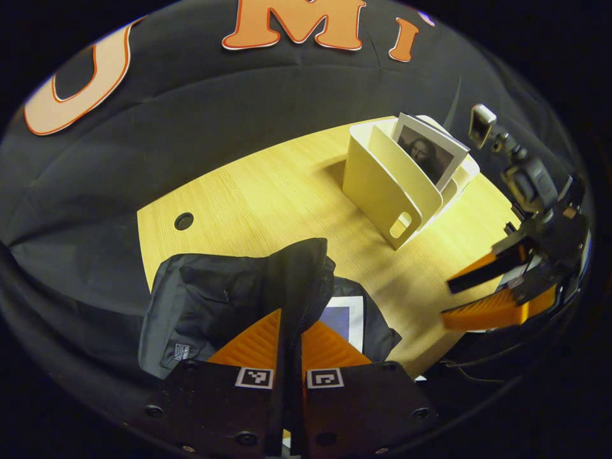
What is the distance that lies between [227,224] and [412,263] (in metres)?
0.43

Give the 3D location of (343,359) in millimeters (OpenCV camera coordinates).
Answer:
(21, 72, 80)

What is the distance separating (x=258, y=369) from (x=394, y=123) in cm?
57.2

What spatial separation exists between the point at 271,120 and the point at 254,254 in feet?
1.34

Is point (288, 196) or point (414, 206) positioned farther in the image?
point (288, 196)

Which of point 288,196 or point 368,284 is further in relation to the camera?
point 288,196

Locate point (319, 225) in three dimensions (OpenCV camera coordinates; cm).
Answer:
(2.9, -1.1, 45.4)

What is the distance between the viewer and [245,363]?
72mm

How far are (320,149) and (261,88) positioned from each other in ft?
0.99

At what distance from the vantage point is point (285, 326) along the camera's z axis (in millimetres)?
112

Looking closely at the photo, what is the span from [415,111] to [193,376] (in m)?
1.24

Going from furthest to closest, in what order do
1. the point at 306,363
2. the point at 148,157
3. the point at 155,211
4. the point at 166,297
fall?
the point at 155,211 > the point at 148,157 > the point at 166,297 > the point at 306,363

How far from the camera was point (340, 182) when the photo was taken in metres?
0.53

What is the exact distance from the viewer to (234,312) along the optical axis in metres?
0.30

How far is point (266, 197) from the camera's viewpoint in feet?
1.62

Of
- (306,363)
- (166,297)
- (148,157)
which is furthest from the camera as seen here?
(148,157)

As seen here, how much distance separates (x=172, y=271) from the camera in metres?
0.30

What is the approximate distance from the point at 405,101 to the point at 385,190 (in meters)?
0.71

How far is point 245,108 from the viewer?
1.292 ft

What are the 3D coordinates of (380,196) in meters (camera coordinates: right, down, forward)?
(0.153, -0.077, 0.391)

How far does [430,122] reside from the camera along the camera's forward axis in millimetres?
459

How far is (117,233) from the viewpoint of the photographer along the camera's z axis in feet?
1.45

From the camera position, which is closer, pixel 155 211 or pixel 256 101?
pixel 256 101
